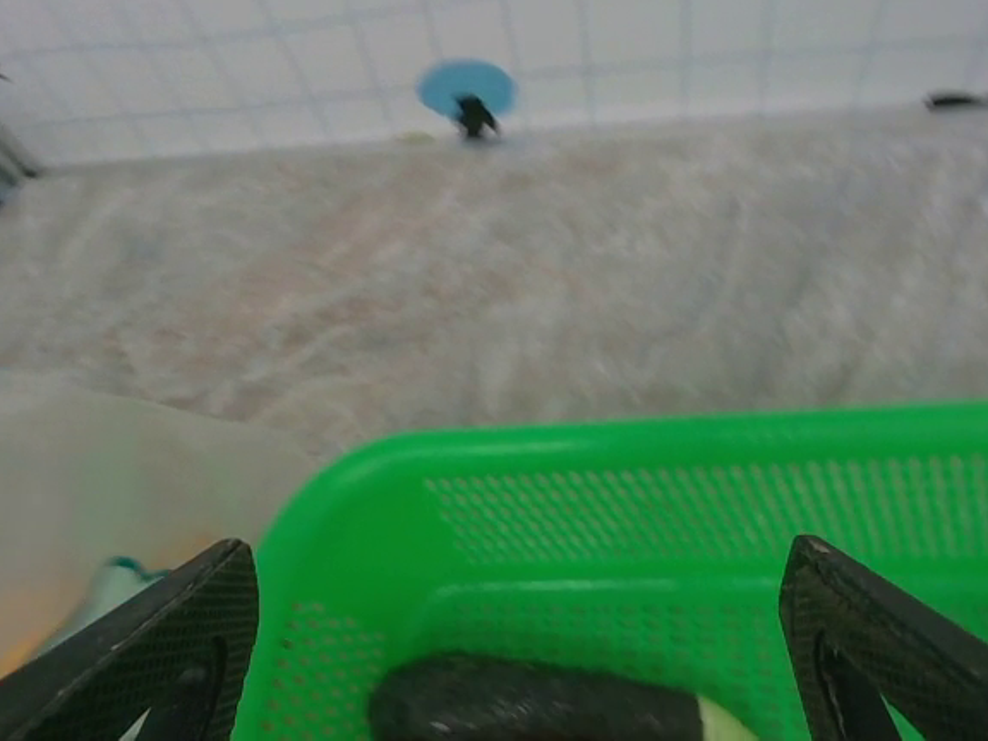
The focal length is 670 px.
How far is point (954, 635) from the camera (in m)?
0.06
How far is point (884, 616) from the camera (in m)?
0.07
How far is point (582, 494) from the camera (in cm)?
29.2
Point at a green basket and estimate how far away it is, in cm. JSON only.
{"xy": [621, 548], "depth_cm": 31.5}
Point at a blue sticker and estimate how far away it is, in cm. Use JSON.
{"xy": [453, 79], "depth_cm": 58.8}
